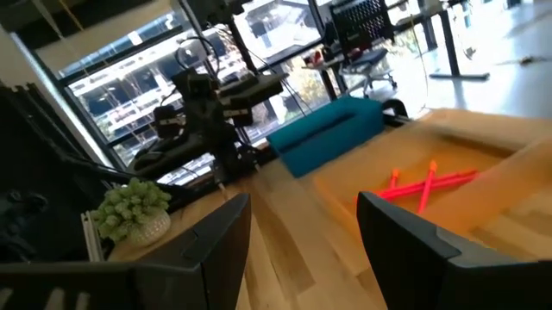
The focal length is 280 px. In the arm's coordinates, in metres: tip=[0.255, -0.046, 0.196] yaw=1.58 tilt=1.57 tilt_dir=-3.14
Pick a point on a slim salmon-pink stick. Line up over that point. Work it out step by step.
Slim salmon-pink stick: pixel (426, 192)
Going straight down, the gripper lands: below the picture
Error right in the picture: about 0.121 m
Error up in the picture: about 0.244 m
Picture right, in the arm's axes = (cos(yaw), sin(yaw)) = (cos(1.58), sin(1.58)) = (-0.009, 1.000)
Picture up, in the arm's axes = (-sin(yaw), cos(yaw)) = (-1.000, -0.009)
Move = error right * picture right + error up * picture up = 0.121 * (-0.009, 1.000) + 0.244 * (-1.000, -0.009) = (-0.245, 0.119) m
Target = tip + move = (0.255, -0.046) + (-0.245, 0.119) = (0.010, 0.073) m
Length of the move = sqrt((-0.245)^2 + 0.119^2) = 0.272 m
Lined up to begin with (within 0.02 m)? 0.272 >= 0.02, so no
